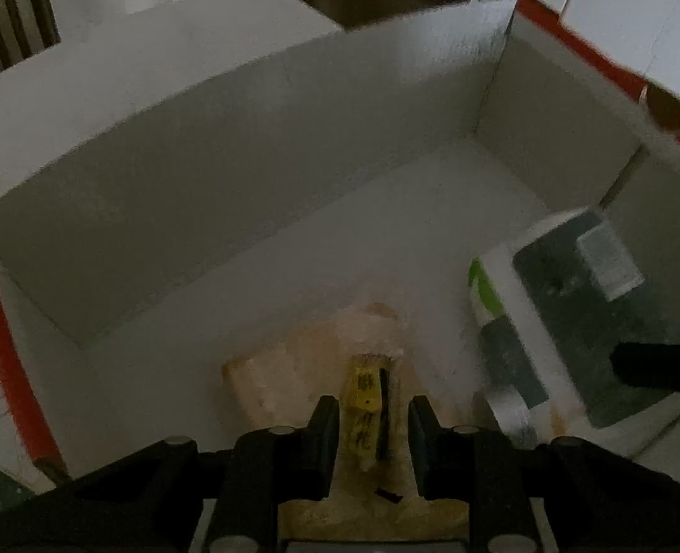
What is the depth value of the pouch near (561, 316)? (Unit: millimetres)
198
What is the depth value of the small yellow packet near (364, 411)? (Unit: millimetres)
160
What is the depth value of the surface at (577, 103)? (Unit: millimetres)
217
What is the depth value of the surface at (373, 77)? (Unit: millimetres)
209
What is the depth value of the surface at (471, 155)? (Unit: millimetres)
292
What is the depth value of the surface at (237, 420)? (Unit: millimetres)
202
